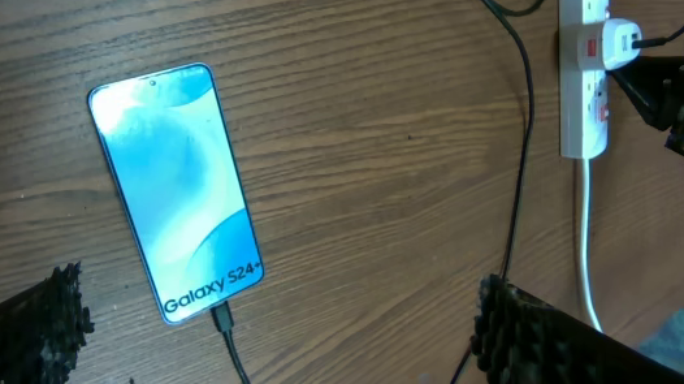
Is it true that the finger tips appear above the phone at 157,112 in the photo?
No.

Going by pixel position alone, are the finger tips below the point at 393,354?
No.

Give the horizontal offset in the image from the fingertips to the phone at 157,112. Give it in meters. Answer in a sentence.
The left/right displacement of the phone at 157,112 relative to the tool tip is 0.076 meters to the left.

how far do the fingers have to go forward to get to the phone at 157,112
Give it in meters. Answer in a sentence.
The fingertips would come level with the phone at 157,112 after a forward move of 0.168 meters.

